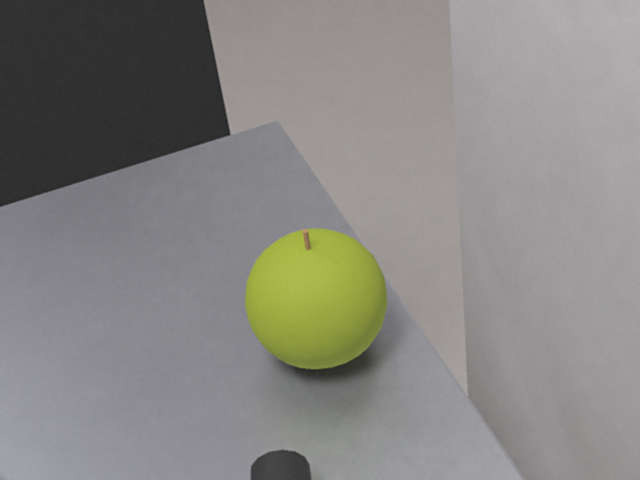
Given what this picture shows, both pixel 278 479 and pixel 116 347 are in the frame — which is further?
pixel 116 347

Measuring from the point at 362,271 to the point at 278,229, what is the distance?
12.2 cm

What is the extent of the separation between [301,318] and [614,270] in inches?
8.14

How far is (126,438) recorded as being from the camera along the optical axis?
0.502 metres

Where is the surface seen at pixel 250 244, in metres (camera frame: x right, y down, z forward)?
(-0.037, 0.002, 0.599)

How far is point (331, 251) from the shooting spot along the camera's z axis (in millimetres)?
494

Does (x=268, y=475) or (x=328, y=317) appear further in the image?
(x=328, y=317)

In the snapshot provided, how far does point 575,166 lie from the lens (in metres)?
0.608

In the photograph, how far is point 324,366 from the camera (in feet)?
1.651

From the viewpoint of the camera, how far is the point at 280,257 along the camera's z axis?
1.625 ft

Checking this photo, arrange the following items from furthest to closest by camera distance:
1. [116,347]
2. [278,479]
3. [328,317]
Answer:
1. [116,347]
2. [328,317]
3. [278,479]

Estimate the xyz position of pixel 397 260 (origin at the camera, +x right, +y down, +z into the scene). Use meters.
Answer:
(0.128, 0.034, 1.837)

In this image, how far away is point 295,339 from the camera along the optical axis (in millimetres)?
488

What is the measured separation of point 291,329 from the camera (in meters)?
0.486

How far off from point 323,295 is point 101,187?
0.733 ft

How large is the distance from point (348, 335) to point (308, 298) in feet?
0.082

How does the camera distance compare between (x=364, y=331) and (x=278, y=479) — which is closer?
(x=278, y=479)

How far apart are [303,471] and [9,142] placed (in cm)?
50.2

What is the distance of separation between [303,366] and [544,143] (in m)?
0.219

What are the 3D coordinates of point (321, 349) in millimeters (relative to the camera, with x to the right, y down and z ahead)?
(1, 48, 490)

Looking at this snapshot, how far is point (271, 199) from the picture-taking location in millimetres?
627

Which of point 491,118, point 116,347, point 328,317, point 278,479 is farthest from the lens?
point 491,118

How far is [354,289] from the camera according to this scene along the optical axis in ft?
1.598
